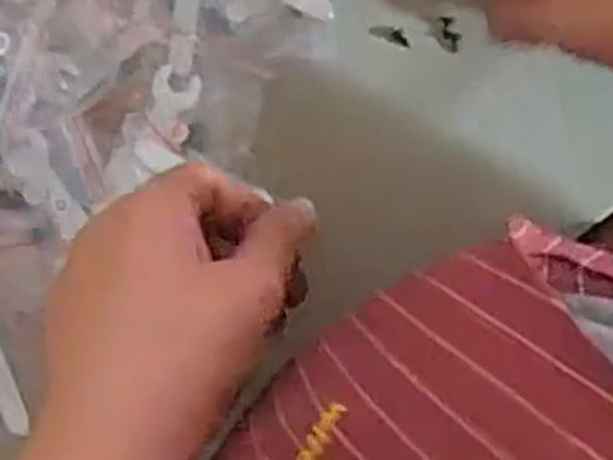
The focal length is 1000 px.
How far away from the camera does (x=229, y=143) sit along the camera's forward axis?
447 millimetres

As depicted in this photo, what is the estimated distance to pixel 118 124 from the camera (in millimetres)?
451

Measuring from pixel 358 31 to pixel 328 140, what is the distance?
0.050 m

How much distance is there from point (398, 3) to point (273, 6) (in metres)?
0.056

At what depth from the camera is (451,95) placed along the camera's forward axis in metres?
0.443

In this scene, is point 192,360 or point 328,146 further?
point 328,146

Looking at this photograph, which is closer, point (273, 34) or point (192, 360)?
point (192, 360)

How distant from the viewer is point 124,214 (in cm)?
32.9

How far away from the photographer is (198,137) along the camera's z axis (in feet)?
1.467

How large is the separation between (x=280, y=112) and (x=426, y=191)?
74 mm

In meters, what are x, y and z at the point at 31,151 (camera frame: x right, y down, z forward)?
(-0.123, -0.035, 0.445)

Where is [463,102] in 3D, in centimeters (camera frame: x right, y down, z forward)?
(6.9, -5.6, 44.2)

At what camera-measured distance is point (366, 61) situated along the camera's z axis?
0.446 meters

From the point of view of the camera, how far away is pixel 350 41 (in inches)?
17.52

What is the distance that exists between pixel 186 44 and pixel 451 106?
12.2 cm

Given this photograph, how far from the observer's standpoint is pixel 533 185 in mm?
434

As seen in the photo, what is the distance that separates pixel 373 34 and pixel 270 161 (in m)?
0.073

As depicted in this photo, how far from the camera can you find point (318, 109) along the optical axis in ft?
1.466

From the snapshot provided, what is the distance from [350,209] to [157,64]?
10.9 cm

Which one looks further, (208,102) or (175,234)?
(208,102)

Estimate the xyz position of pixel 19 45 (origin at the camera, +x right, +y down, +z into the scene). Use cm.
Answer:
(-12.6, -8.1, 43.6)
